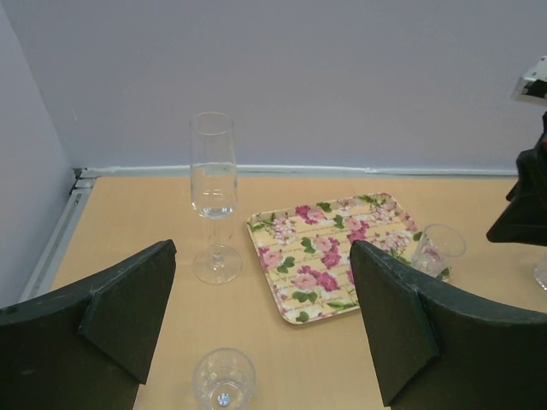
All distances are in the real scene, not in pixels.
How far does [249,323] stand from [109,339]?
380 millimetres

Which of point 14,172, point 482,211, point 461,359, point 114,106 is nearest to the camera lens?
point 461,359

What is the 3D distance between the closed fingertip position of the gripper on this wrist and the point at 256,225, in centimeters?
43.1

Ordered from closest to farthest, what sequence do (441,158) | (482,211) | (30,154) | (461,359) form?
(461,359)
(30,154)
(482,211)
(441,158)

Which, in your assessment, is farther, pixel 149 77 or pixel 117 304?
pixel 149 77

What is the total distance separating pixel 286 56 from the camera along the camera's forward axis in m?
0.57

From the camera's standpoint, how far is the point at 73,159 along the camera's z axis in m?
0.66

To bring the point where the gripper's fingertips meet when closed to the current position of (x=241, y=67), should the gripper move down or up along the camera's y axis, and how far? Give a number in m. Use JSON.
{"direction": "up", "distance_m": 0.263}

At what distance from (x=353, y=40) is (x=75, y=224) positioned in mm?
566

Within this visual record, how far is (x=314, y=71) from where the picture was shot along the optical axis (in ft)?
1.94

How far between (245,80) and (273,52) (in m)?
0.07

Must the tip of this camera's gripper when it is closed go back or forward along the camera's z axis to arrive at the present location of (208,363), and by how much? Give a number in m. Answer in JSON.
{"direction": "forward", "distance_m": 0.259}

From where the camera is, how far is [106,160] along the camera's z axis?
671 mm

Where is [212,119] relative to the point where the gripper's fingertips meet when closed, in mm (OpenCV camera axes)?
(-62, -113, 209)

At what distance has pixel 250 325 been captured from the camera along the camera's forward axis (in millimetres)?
451

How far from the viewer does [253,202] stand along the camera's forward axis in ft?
2.06

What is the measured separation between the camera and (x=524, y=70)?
0.63 m

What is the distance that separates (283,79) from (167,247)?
1.718 ft

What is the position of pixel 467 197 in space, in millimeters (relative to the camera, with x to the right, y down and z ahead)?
(404, -25, 699)

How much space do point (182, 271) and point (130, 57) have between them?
0.36 meters

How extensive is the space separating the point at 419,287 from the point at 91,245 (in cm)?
54.8

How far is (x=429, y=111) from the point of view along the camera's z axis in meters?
0.67

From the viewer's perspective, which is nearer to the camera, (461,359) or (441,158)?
(461,359)

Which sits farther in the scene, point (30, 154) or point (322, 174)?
point (322, 174)

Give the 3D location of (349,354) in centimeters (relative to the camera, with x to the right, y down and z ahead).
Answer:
(9.7, 18.9, 43.5)

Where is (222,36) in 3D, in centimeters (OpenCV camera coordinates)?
(-8.6, -28.1, 53.9)

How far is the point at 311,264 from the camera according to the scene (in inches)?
20.85
